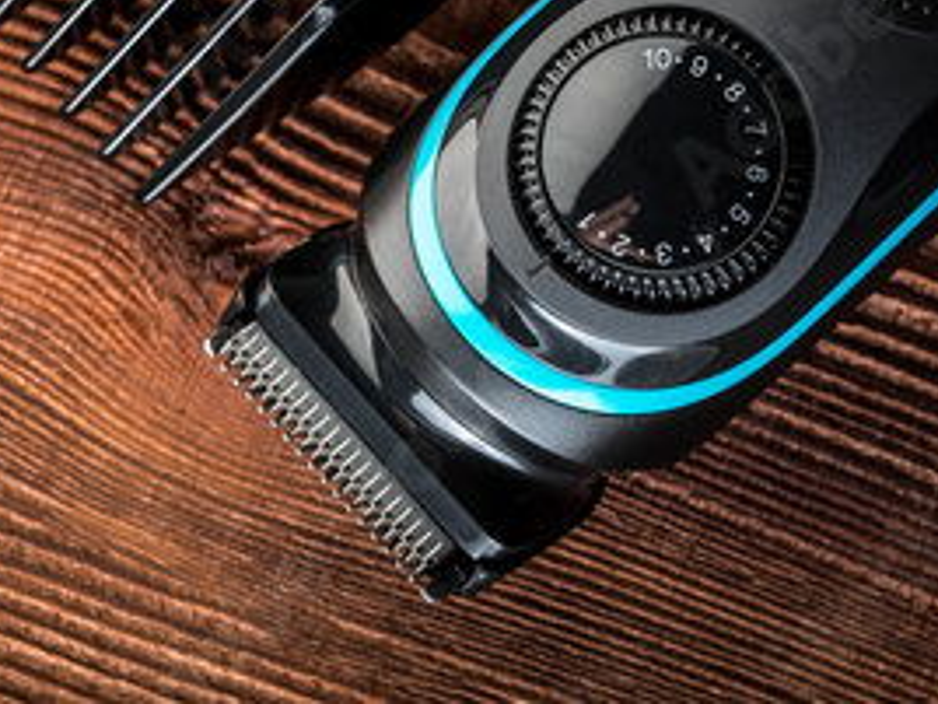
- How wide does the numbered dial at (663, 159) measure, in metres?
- I'd estimate 0.026 m.
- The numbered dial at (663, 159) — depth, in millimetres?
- The depth is 198 mm.
